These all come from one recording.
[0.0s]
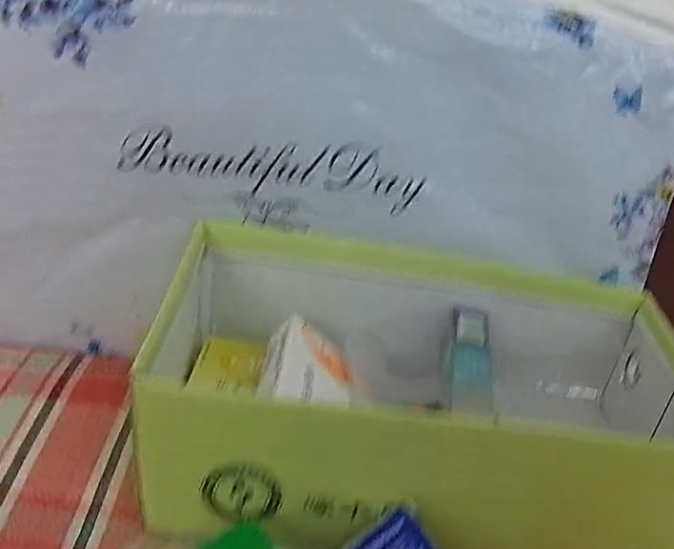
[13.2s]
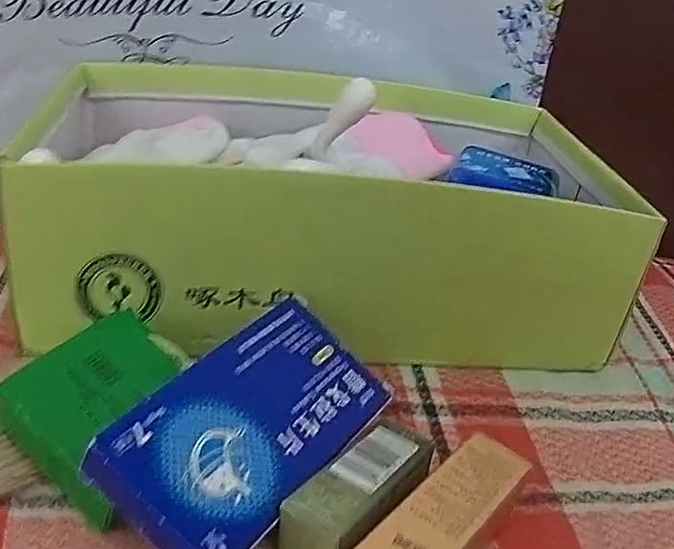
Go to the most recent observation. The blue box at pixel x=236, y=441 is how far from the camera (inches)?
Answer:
8.6 inches
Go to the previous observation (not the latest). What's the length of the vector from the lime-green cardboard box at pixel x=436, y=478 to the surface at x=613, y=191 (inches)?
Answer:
8.6 inches
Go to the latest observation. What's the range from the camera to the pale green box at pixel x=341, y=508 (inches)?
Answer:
8.1 inches
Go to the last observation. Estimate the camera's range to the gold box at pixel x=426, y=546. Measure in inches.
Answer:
7.5 inches
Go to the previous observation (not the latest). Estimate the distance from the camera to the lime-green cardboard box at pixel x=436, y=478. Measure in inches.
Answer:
11.2 inches
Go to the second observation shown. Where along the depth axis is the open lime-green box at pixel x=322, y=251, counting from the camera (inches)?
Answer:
10.9 inches
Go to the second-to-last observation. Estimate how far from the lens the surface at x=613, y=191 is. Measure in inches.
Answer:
15.7 inches
